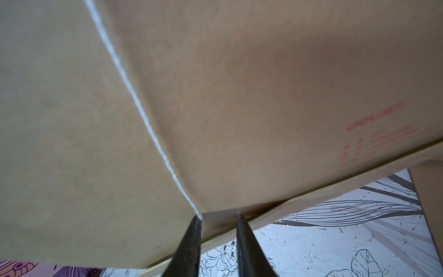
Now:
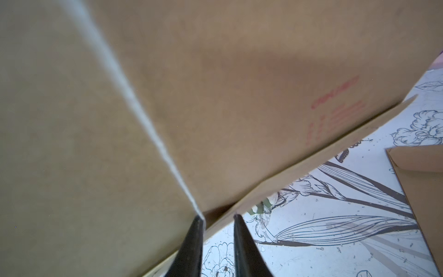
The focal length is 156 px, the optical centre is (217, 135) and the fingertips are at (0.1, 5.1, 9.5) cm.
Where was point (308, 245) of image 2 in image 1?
[312, 225]
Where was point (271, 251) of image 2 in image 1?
[276, 229]
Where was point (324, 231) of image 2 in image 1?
[328, 213]
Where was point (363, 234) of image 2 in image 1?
[366, 217]
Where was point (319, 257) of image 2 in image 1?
[322, 237]
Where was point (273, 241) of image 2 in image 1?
[278, 220]
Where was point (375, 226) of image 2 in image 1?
[379, 210]
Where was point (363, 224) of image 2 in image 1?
[367, 208]
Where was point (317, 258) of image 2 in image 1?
[319, 237]
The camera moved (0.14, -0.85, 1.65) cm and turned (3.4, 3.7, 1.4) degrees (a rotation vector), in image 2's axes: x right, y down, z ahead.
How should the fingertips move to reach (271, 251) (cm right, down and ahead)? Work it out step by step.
Match in image 1: (276, 229)
Lens distortion: small, but non-square pixels can throw off triangulation
Depth by eye ≈ 26.1 cm
Right of the camera ≈ 9.0 cm
Down from the camera ≈ 18.1 cm
From the fingertips = (right, down, depth) − fingertips = (9.0, 18.1, 26.1) − (0.1, 5.1, 9.5) = (8.9, 13.0, 16.6) cm
If I closed now, would that point be between the fingertips? no
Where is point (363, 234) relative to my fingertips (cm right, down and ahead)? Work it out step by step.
Match in image 1: (366, 217)
Lens distortion: small, but non-square pixels can throw off triangulation
Depth by eye ≈ 21.8 cm
Right of the camera ≈ 20.4 cm
Down from the camera ≈ 12.9 cm
From the fingertips = (right, down, depth) − fingertips = (20.4, 12.9, 21.8) − (0.1, 5.1, 9.5) = (20.3, 7.8, 12.3) cm
If I closed now, would that point be between the fingertips? no
